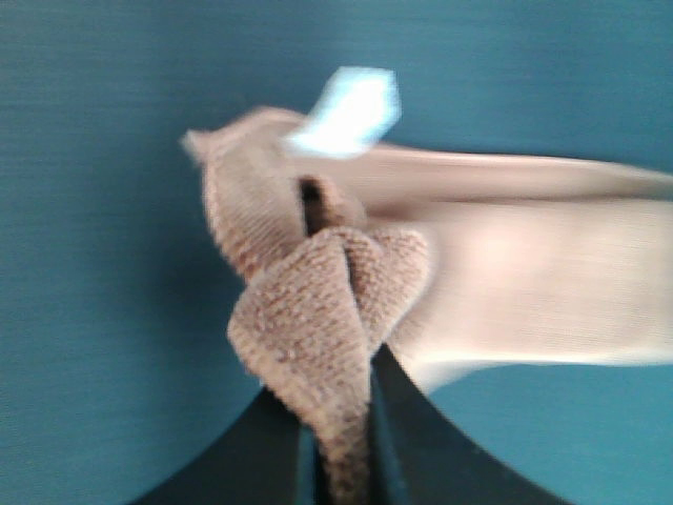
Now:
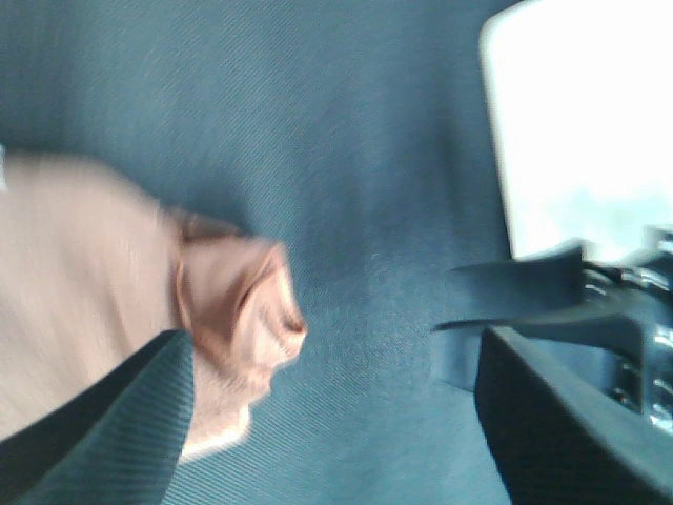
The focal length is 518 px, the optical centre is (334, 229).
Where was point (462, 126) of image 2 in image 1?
out of view
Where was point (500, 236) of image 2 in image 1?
out of view
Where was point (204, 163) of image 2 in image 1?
[538, 83]
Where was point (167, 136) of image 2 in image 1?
[510, 58]
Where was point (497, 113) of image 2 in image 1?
out of view
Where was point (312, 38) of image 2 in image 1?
out of view
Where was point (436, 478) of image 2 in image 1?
out of view
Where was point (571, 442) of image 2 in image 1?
on the gripper
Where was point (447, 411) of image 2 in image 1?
out of view
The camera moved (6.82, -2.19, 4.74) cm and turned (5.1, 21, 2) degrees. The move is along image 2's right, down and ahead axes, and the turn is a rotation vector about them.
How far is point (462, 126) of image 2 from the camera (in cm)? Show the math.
Same point in image 1: out of view, so can't triangulate
Estimated depth ≈ 43.5 cm
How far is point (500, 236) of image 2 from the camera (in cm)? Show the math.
Same point in image 1: out of view, so can't triangulate
Estimated depth ≈ 46.1 cm
